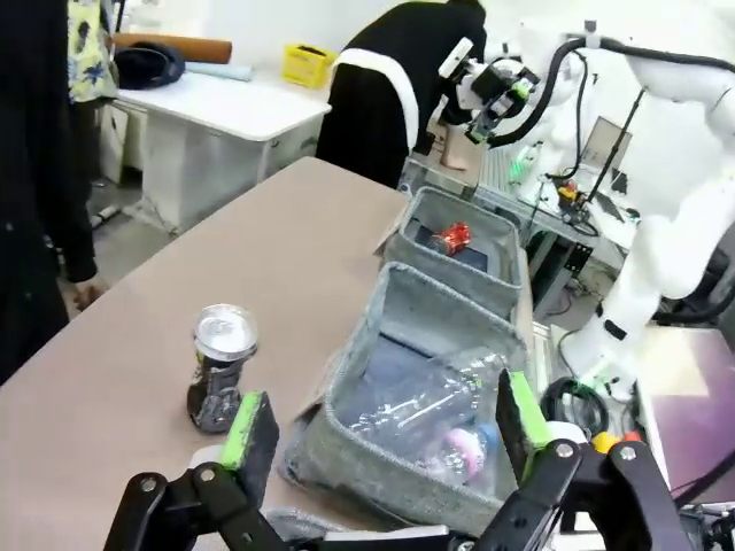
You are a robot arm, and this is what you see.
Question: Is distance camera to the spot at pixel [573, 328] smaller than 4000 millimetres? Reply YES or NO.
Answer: YES

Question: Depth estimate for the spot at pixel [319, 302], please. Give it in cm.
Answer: ~58.6 centimetres

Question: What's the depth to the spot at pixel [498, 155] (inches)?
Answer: ~92.4 inches

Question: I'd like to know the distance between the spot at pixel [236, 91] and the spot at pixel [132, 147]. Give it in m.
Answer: ~1.157 metres

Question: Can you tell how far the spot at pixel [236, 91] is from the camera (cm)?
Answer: ~133.4 centimetres

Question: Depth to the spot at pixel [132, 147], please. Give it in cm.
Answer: ~206.4 centimetres

